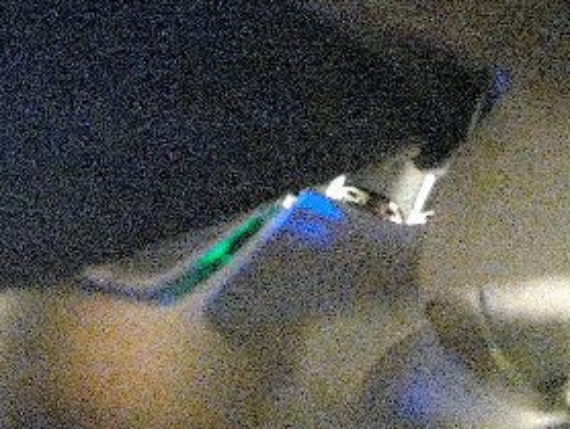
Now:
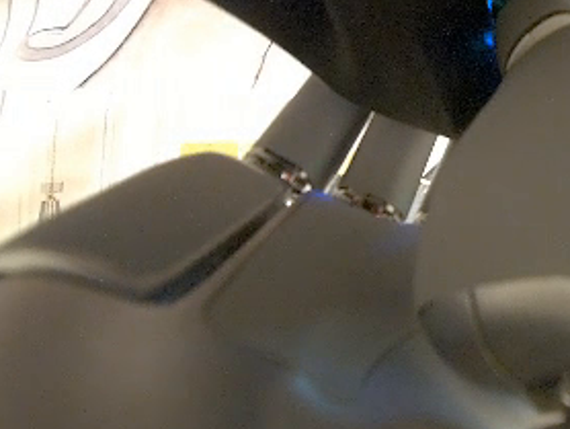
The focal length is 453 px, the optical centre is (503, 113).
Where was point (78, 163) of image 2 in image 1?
out of view
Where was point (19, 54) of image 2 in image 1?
out of view
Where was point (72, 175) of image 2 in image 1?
out of view
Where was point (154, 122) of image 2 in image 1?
out of view
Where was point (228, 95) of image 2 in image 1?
out of view
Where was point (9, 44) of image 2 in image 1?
out of view
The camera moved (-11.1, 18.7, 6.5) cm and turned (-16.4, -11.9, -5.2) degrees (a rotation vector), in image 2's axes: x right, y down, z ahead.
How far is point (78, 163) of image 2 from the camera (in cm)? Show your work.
Same point in image 1: out of view, so can't triangulate
Estimated depth ≈ 52.7 cm
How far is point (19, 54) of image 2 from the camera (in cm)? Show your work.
Same point in image 1: out of view, so can't triangulate
Estimated depth ≈ 40.5 cm
